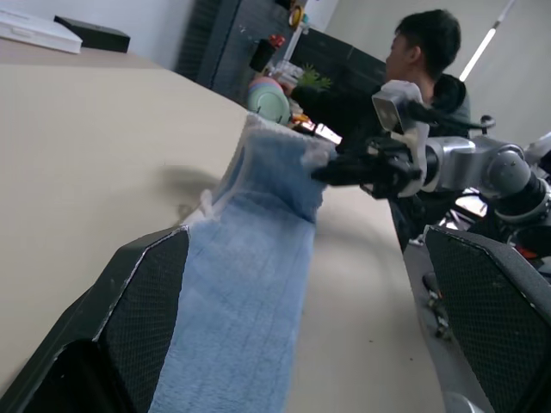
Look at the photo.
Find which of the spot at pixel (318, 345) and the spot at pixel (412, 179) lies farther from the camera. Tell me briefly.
Probably the spot at pixel (412, 179).
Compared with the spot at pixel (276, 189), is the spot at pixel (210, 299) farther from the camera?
no
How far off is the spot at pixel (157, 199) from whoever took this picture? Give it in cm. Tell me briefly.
About 30.9 centimetres from the camera.
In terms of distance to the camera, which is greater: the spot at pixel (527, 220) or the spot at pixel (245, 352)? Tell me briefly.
The spot at pixel (527, 220) is further.
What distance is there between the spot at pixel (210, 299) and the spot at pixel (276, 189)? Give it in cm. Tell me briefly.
Around 18.3 centimetres, point to point.
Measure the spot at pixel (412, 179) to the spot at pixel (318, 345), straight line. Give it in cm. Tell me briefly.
Just about 19.2 centimetres.
